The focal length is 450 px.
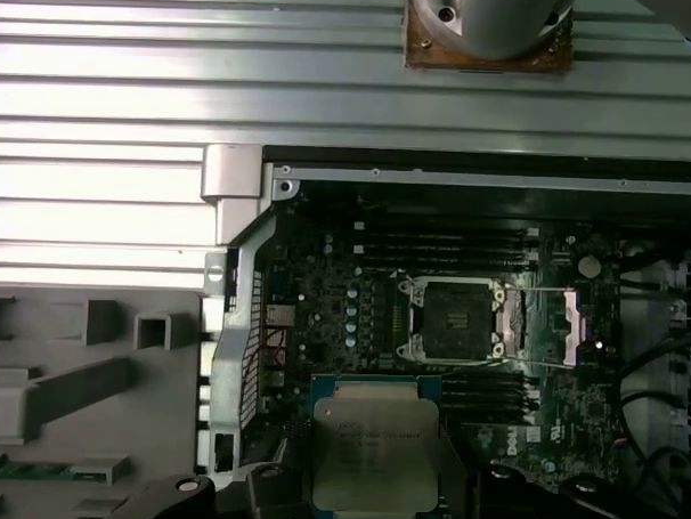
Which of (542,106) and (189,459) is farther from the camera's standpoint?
(542,106)

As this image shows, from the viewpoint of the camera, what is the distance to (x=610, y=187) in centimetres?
24.7

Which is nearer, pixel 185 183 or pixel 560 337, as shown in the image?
pixel 560 337

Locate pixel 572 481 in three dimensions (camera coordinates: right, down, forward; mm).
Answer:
(55, 53, 107)

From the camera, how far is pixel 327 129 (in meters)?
0.429

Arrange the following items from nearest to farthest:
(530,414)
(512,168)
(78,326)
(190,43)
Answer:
(512,168) → (530,414) → (78,326) → (190,43)

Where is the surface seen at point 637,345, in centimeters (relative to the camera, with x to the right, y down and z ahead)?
(26.2, 7.7, 39.8)

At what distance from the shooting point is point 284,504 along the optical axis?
0.095m

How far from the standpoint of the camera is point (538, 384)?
38.5 cm

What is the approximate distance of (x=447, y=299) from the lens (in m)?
0.390

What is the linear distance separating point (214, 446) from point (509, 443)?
0.854 ft

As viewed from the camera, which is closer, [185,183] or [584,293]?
[584,293]

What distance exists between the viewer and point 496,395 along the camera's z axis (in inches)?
15.16

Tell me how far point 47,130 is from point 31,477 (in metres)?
0.312

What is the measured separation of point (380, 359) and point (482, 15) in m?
0.300

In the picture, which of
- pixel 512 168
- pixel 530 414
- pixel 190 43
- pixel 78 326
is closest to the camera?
pixel 512 168

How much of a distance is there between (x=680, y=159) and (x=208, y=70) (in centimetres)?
45.8

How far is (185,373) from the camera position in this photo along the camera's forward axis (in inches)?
16.01

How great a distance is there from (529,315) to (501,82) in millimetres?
222

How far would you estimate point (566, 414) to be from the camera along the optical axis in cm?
38.4

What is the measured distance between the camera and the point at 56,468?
390 millimetres

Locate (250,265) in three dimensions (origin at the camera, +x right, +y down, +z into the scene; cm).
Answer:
(-5.5, 0.3, 26.2)

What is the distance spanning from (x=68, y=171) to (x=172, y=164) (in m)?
0.100
